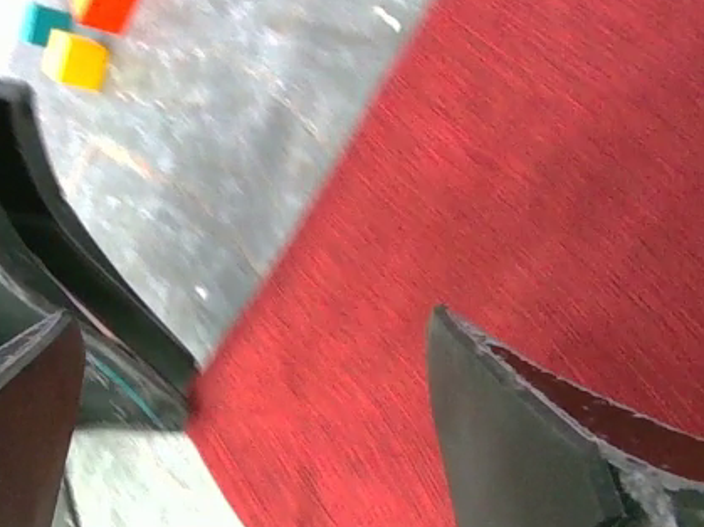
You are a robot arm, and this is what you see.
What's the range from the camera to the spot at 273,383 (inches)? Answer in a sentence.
In this image, the depth of the spot at 273,383 is roughly 9.3 inches.
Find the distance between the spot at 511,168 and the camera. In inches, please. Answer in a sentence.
The spot at 511,168 appears at a camera distance of 7.3 inches.
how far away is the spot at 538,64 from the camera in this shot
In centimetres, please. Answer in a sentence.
Looking through the camera, the spot at 538,64 is about 18.3 centimetres away.
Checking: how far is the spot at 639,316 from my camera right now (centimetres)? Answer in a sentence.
In this image, the depth of the spot at 639,316 is roughly 15.7 centimetres.
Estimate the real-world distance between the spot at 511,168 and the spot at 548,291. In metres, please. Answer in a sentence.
As the crow flies, the spot at 511,168 to the spot at 548,291 is 0.033 metres.
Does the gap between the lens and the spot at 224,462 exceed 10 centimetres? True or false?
True
